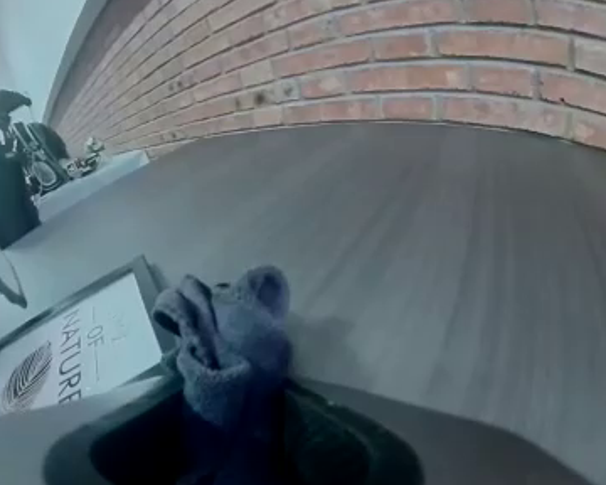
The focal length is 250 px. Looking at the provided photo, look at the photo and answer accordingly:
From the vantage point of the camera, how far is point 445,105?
44.7 cm

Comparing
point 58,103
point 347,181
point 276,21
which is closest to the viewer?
point 347,181

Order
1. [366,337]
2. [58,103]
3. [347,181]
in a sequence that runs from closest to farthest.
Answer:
[366,337] < [347,181] < [58,103]

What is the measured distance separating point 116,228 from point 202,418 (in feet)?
1.179

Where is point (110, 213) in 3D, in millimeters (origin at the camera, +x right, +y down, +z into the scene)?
(-358, -61, 389)

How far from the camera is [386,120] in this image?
52.8 centimetres

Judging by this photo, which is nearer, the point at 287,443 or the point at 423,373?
the point at 287,443

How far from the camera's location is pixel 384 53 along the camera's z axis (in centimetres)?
44.5

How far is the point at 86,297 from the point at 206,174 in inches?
12.69

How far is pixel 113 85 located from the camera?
3.092 ft

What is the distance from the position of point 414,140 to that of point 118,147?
1.650 meters

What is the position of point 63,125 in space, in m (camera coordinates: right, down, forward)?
(-2.402, -1.306, 1.773)

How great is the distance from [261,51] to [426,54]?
0.381 meters

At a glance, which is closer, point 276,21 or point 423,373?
point 423,373

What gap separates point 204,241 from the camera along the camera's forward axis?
24.8 centimetres

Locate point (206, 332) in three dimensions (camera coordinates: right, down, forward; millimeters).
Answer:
(-36, 35, 89)

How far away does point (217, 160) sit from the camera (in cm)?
50.7

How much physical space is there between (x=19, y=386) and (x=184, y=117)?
96.9 centimetres

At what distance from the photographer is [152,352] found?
0.435 ft

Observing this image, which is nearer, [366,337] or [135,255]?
[366,337]

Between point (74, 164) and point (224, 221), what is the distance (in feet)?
4.210

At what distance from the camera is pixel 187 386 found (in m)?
0.075

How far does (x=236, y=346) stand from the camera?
0.088 meters
